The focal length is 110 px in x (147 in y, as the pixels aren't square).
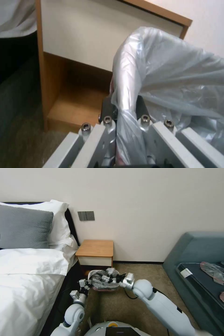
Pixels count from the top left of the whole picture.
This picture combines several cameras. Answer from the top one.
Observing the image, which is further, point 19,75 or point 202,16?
point 202,16

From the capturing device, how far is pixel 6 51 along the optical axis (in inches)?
12.67

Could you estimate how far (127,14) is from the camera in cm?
29.2

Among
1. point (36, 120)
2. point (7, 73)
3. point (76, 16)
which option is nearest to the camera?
point (76, 16)

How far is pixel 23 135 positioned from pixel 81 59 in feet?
1.104

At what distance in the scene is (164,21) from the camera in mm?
298

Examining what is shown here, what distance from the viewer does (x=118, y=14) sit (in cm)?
29.3

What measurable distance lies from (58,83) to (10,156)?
24.8 centimetres

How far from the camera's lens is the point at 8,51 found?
33.1cm

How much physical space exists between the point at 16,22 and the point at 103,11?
23.6 centimetres

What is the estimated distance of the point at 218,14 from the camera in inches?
24.06

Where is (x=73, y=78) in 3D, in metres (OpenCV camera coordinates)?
(-0.215, -0.026, 0.640)

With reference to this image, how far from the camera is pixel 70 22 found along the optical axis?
12.01 inches

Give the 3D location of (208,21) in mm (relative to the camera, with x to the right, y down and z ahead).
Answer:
(530, -264, 620)

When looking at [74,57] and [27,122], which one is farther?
[27,122]

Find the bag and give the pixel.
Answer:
(163, 77)

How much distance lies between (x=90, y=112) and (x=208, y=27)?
2.410ft

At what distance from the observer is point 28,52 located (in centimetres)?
43.7
